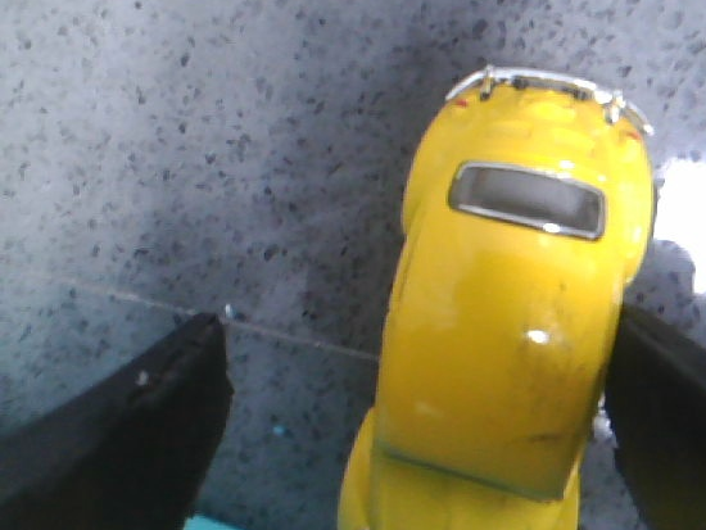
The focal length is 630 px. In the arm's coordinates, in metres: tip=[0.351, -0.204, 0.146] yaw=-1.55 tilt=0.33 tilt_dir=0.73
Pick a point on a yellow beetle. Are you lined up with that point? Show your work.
Yellow beetle: at (529, 203)
Spot straight below the gripper: (409, 386)
Offset right in the picture ≈ 0.020 m
Offset up in the picture ≈ 0.036 m
Picture right, in the arm's axes = (cos(yaw), sin(yaw)) = (cos(-1.55), sin(-1.55)) = (0.021, -1.000)
Picture up, in the arm's axes = (-sin(yaw), cos(yaw)) = (1.000, 0.021)
Move = offset right * picture right + offset up * picture up = 0.020 * (0.021, -1.000) + 0.036 * (1.000, 0.021) = (0.036, -0.019) m
Target = tip + move = (0.351, -0.204) + (0.036, -0.019) = (0.387, -0.223) m
Length of the move = sqrt(0.036^2 + (-0.019)^2) = 0.041 m
Lined up (within 0.02 m)? 0.041 >= 0.02, so no
